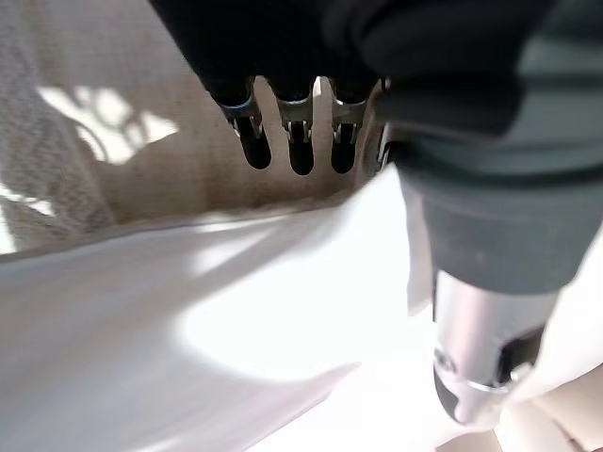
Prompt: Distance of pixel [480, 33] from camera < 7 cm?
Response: Yep.

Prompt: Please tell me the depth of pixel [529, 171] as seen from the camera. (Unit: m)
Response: About 0.060 m.

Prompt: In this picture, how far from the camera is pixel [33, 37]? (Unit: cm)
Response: About 15.3 cm.

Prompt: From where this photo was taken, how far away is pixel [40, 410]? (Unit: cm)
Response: About 14.1 cm.

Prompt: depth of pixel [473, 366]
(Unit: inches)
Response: About 4.5 in.

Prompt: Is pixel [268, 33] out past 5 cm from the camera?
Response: Yep.

